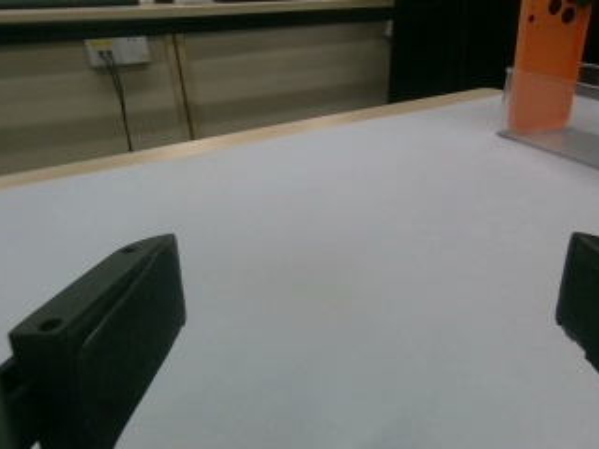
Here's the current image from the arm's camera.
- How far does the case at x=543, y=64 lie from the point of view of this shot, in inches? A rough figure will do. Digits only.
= 16
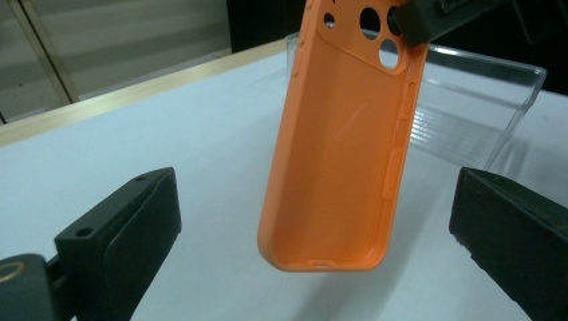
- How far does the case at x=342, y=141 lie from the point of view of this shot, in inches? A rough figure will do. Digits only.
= 6
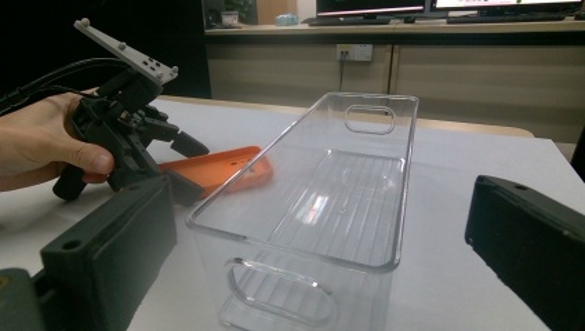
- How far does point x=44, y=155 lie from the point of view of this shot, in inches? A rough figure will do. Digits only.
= 9
